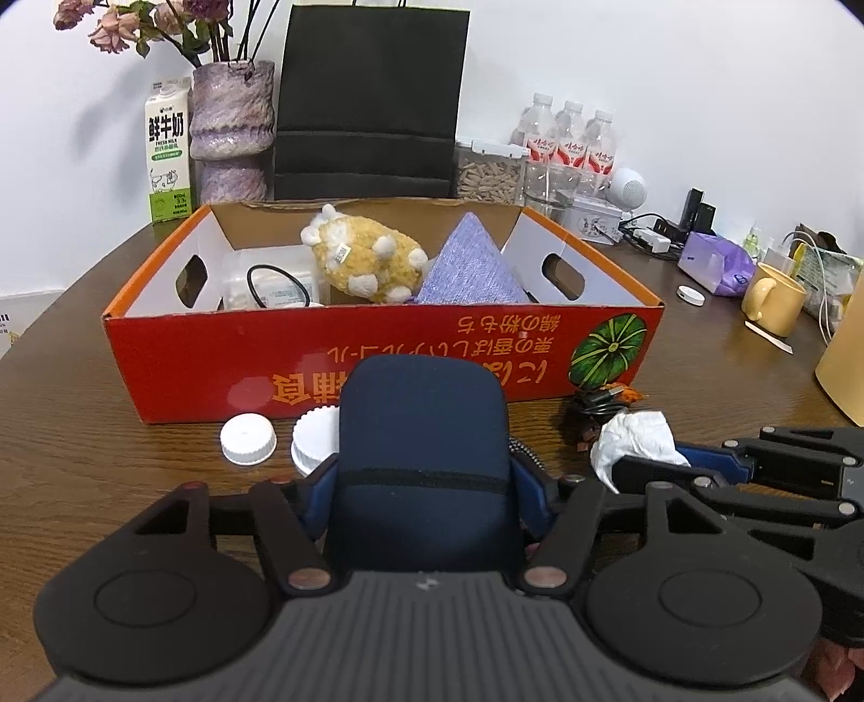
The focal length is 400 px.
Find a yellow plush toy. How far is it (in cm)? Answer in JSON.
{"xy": [367, 259], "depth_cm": 26.4}
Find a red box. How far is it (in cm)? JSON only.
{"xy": [202, 362], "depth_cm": 17.7}
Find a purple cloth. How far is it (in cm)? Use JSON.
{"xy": [469, 271], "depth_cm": 27.9}
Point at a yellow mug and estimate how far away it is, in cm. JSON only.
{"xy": [772, 303], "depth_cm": 40.6}
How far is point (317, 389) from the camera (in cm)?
20.3
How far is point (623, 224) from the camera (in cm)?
67.0
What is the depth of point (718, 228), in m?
0.76
